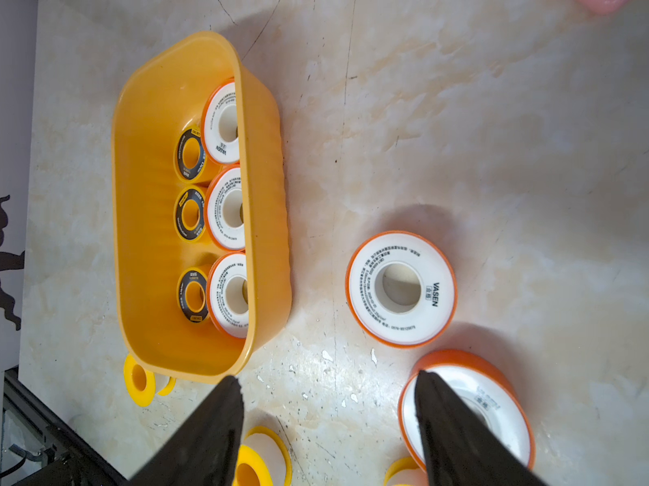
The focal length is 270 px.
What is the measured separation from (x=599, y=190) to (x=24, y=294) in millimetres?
821

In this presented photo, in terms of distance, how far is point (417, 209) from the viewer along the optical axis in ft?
0.645

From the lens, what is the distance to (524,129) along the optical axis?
0.544 ft

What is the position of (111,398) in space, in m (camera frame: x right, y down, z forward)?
(-0.293, 0.200, 0.387)

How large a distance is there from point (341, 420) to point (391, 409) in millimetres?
45

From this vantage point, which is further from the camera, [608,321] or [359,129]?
[359,129]

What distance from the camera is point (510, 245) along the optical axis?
0.171 meters

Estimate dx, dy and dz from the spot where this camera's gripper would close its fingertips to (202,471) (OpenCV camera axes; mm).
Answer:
(-34, 8, -23)

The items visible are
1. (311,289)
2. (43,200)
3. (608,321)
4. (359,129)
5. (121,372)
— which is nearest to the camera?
(608,321)

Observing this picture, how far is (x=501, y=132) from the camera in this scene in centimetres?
17.2

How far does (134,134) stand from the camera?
27.2cm

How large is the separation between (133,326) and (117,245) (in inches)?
2.83

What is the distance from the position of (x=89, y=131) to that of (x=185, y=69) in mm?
292

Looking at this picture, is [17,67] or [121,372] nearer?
[121,372]

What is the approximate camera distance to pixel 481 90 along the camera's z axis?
6.94 inches

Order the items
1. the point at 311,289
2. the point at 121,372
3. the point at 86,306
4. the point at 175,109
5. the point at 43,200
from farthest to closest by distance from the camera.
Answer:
the point at 43,200
the point at 86,306
the point at 121,372
the point at 175,109
the point at 311,289

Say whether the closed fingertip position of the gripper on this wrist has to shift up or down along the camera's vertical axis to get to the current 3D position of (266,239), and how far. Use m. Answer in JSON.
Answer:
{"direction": "up", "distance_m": 0.050}

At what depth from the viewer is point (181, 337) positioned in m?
0.267

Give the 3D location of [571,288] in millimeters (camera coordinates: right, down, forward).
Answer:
(144, 24, 157)

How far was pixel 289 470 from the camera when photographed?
0.817 feet

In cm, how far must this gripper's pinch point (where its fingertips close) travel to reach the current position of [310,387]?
16.0

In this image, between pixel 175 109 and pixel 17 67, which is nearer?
pixel 175 109

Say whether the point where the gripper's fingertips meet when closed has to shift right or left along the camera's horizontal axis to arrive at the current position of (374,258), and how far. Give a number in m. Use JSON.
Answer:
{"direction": "right", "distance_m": 0.032}

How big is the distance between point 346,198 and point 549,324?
154 millimetres

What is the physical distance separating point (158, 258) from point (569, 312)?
34.3cm

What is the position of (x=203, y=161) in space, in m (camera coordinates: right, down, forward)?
(-0.119, -0.076, 0.270)

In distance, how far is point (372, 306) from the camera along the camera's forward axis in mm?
188
